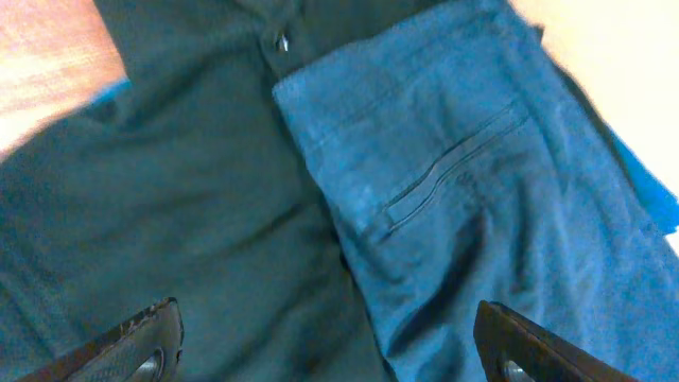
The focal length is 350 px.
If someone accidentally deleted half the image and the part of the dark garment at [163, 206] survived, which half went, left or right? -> Right.
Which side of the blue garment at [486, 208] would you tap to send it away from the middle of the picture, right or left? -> Left.
